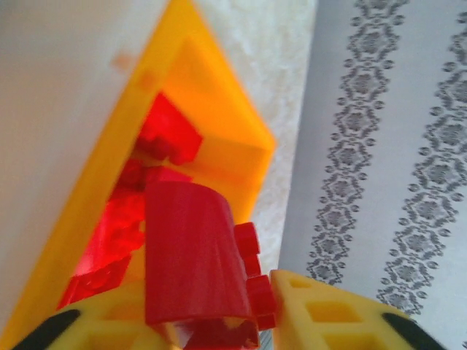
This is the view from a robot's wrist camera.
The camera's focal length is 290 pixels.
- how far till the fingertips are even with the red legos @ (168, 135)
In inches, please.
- The red legos @ (168, 135) is 3.5 in ahead.
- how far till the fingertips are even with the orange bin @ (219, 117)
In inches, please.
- The orange bin @ (219, 117) is 3.5 in ahead.
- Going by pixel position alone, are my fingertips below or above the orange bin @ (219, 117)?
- In the image, the fingertips are below the orange bin @ (219, 117).
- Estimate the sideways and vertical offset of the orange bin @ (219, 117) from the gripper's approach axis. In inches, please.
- Go 0.3 in left and 1.3 in up.
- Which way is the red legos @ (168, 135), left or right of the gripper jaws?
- Left, judging by the image.
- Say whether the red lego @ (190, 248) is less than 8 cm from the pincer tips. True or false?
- true
